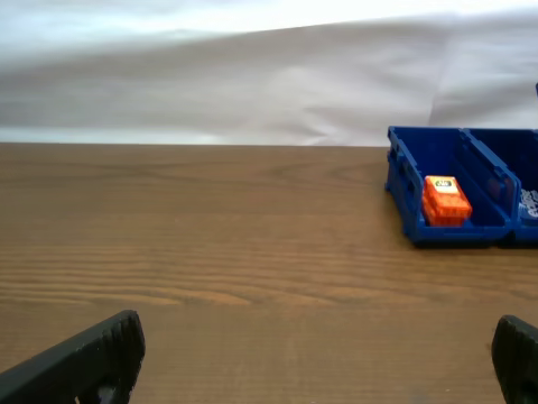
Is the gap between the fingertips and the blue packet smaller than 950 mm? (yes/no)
yes
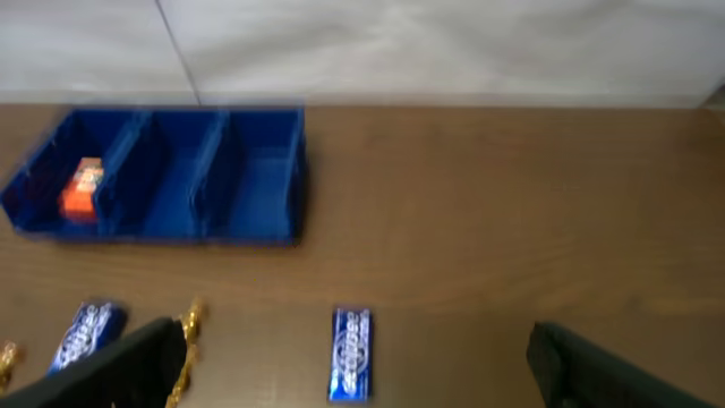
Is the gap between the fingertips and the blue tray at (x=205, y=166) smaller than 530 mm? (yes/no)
yes
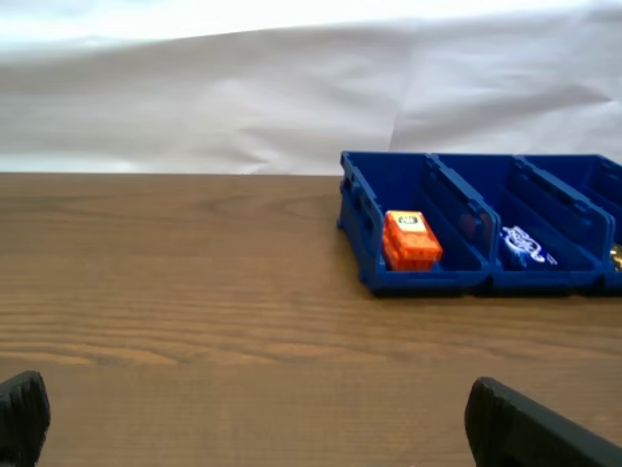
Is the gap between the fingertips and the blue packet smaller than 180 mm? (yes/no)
no
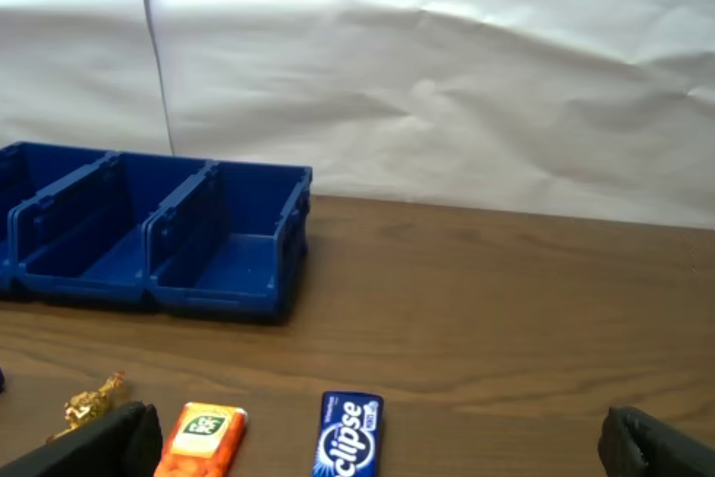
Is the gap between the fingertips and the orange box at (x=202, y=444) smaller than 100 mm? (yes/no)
no
